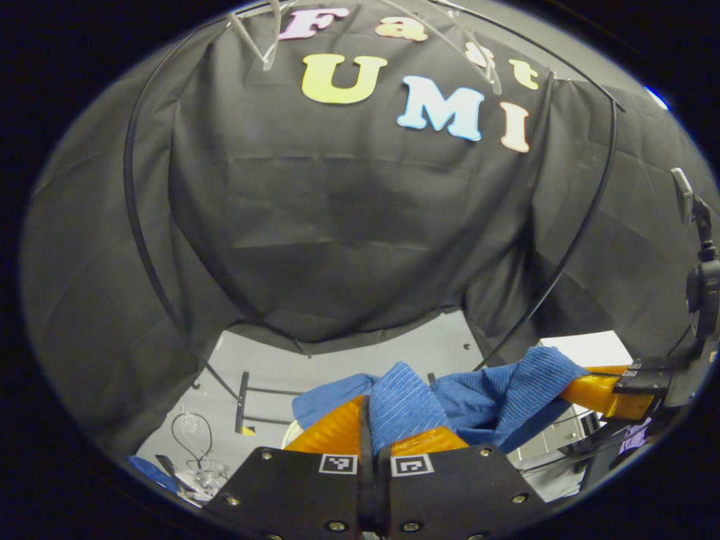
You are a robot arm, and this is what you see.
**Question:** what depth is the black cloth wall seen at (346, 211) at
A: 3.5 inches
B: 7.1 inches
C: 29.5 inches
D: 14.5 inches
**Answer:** C

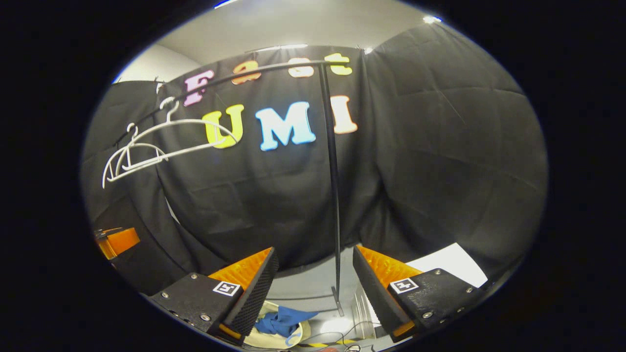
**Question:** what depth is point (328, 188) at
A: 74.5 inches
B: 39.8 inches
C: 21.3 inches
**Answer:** B

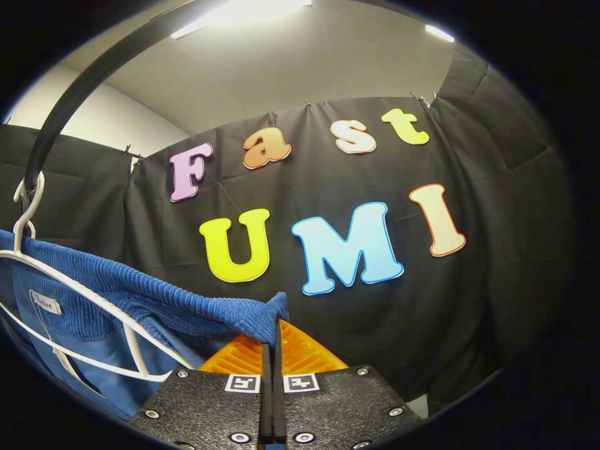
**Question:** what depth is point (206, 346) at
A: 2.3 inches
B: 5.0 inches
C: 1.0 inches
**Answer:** B

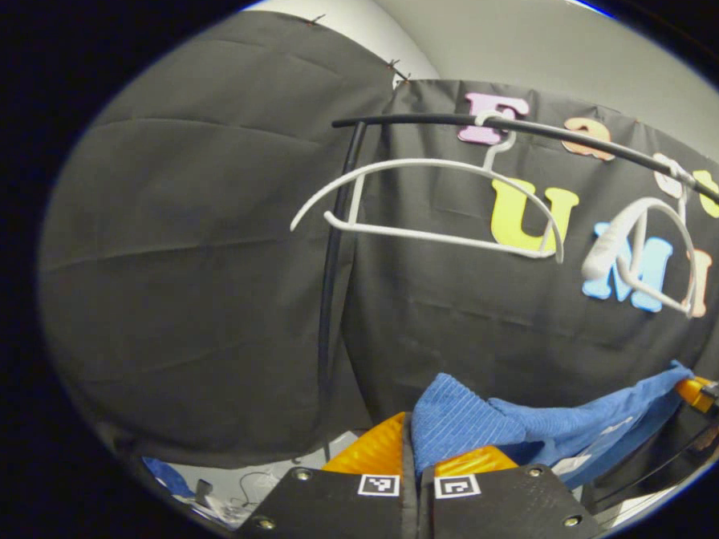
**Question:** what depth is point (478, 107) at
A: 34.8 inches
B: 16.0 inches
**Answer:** A

